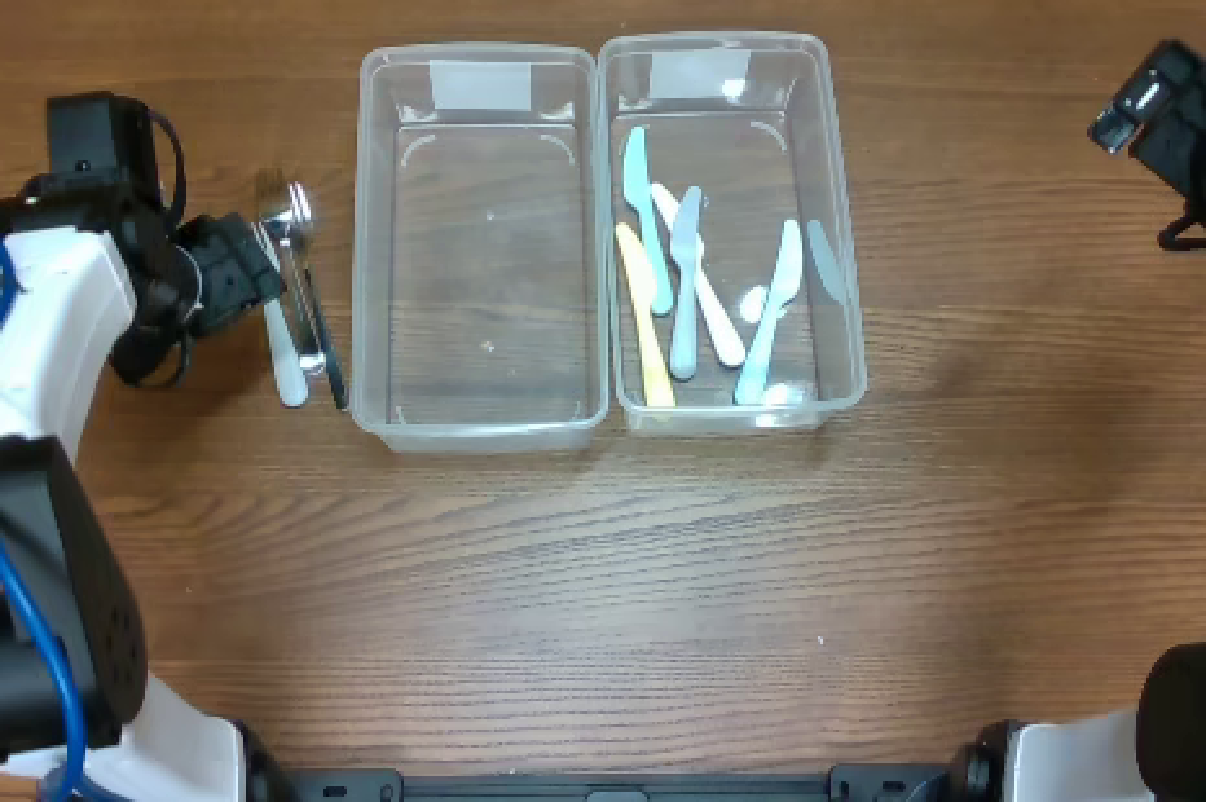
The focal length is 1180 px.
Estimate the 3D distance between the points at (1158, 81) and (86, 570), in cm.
60.0
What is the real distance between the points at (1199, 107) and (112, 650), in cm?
60.5
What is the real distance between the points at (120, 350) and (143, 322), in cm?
6.4
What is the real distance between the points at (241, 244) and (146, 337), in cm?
8.9
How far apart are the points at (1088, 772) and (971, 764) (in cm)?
12.1
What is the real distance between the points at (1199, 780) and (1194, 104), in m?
0.367
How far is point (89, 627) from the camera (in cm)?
45.1
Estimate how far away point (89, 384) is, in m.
0.552
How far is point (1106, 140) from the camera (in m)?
0.677
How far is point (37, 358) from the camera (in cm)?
50.6
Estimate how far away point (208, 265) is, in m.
0.790
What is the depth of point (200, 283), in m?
0.767
